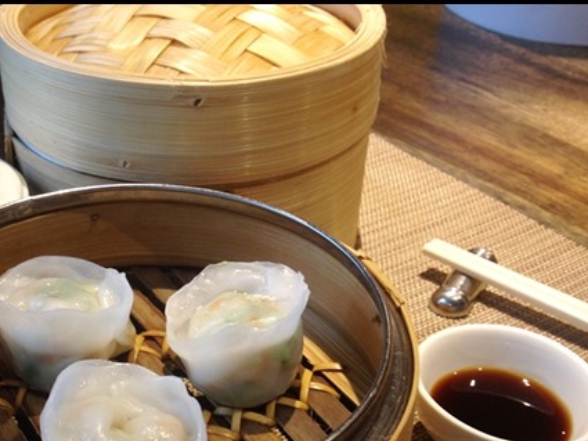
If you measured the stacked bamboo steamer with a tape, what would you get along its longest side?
approximately 5.8 in

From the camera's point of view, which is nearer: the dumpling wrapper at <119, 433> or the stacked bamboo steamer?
the dumpling wrapper

